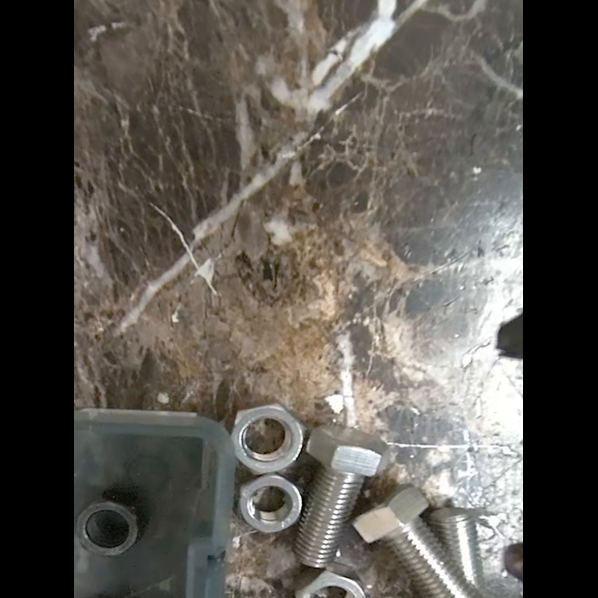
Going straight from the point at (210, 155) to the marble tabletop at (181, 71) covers 2.6 centimetres.
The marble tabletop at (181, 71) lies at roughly 18.8 centimetres from the camera.
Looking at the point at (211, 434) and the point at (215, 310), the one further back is the point at (215, 310).
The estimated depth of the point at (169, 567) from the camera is 17.4 centimetres.
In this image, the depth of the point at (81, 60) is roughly 18.4 centimetres.
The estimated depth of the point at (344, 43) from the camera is 19.4 centimetres.
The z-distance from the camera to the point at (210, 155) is 18.7 centimetres.
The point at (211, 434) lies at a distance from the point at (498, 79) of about 14.4 centimetres.
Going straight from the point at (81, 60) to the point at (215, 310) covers 8.6 centimetres.
